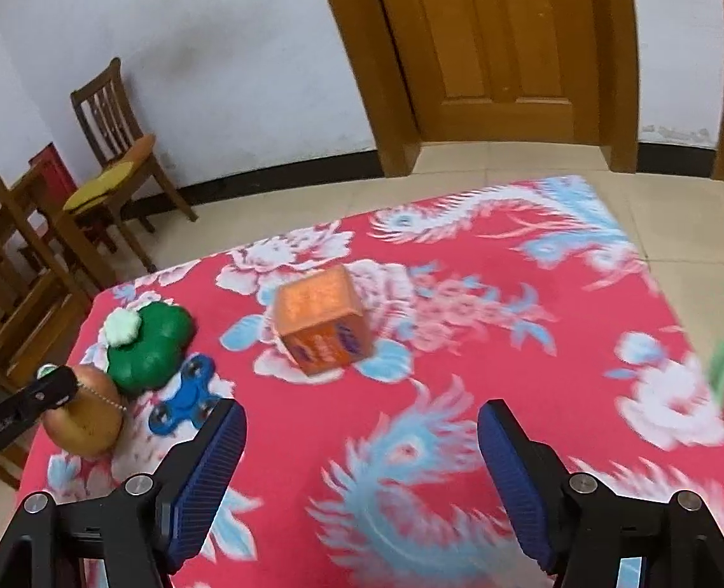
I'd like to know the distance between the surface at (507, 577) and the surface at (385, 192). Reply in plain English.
About 1.42 m, straight-line.

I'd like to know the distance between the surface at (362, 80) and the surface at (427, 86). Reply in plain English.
About 0.34 m, straight-line.

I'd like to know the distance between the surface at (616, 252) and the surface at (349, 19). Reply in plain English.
About 1.24 m, straight-line.

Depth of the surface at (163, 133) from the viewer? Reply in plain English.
1.61 m, roughly.

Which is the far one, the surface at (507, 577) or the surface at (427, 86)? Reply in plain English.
The surface at (427, 86) is further.

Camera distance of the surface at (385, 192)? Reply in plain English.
1.46 m from the camera.

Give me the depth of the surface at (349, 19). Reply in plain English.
Looks like 1.08 m.

